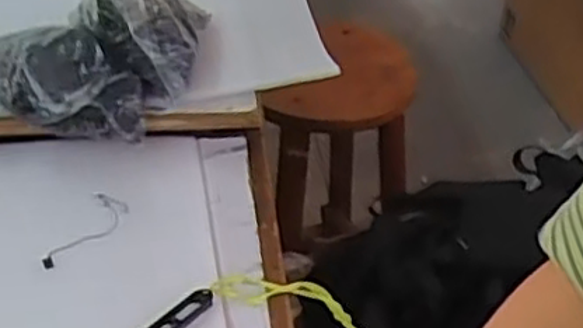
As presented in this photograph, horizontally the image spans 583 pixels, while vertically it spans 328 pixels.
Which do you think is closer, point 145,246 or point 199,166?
point 145,246

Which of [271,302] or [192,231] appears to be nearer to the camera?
[271,302]

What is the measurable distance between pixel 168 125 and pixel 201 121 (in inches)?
1.21

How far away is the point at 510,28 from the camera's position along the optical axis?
257.8 cm

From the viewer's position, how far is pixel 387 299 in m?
0.90

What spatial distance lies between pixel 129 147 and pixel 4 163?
0.360 ft

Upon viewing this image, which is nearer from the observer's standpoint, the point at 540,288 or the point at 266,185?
the point at 540,288

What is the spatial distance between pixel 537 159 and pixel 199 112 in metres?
0.44

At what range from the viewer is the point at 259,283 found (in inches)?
28.31

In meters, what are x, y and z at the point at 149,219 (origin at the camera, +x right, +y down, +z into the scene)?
(-0.124, 0.049, 0.782)

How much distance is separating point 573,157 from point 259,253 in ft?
1.64

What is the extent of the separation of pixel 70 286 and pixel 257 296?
0.16m

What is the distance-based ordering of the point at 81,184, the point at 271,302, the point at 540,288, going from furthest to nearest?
the point at 81,184 > the point at 271,302 > the point at 540,288

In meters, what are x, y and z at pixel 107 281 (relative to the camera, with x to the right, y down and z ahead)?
(-0.154, 0.098, 0.752)

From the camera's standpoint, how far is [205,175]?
32.82 inches

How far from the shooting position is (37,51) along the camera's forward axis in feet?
2.54

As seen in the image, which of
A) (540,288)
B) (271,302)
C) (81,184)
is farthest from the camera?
(81,184)

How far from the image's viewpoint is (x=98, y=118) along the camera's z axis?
0.80m

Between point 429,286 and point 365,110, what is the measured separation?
1.289ft

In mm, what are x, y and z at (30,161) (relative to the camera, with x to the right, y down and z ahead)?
(-233, -2, 805)

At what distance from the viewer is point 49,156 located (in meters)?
0.81

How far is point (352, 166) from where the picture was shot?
168.8 centimetres

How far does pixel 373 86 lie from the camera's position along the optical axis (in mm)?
1230
